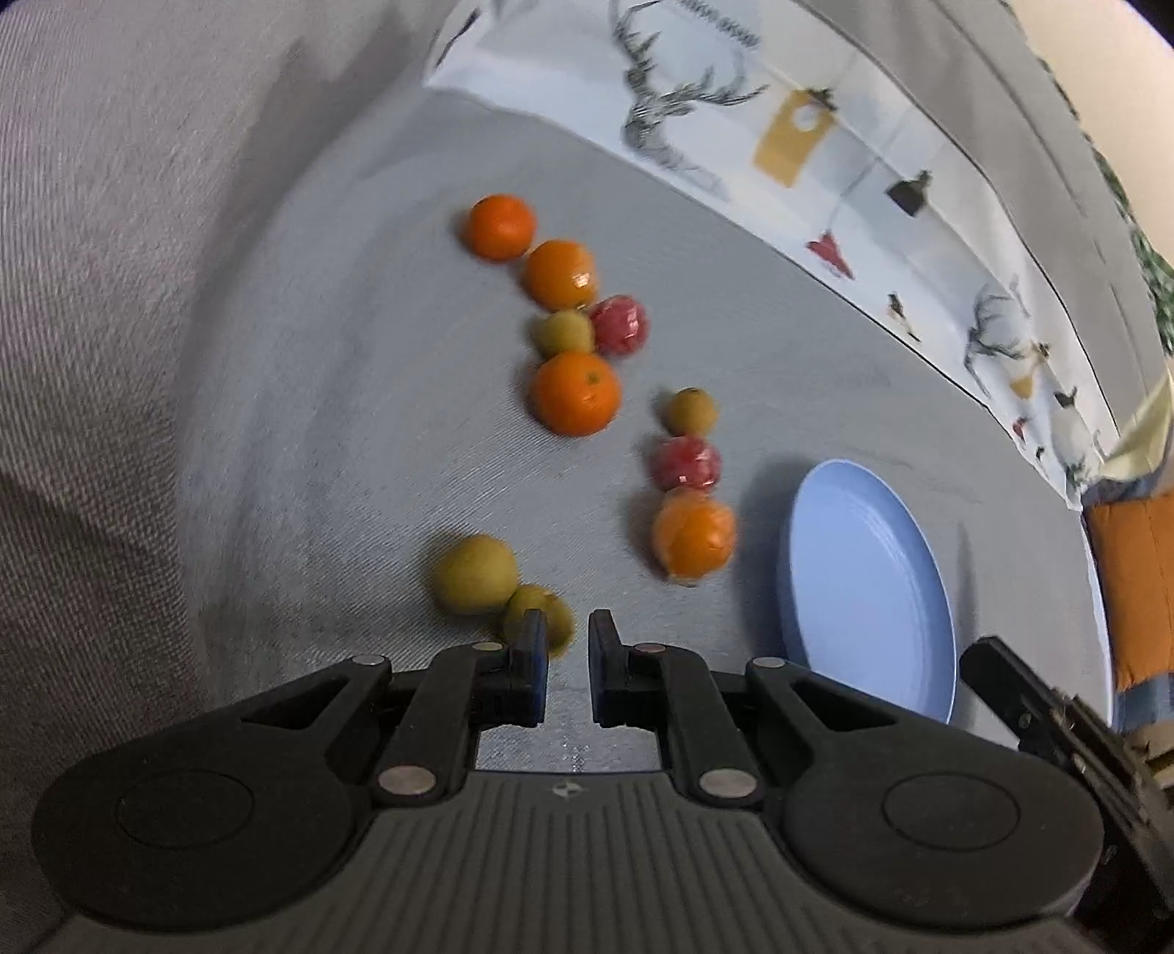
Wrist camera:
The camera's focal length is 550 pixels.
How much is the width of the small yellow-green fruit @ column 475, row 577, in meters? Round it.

Close to 0.03m.

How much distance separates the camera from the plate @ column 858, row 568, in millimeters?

Roughly 320mm from the viewpoint.

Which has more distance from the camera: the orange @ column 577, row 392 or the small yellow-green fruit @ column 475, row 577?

The orange lies farther out.

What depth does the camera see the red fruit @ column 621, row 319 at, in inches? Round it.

It's 11in away.

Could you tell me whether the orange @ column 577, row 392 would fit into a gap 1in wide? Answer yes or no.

No

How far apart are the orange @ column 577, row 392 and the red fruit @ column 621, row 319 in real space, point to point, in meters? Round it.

Looks like 0.06m.

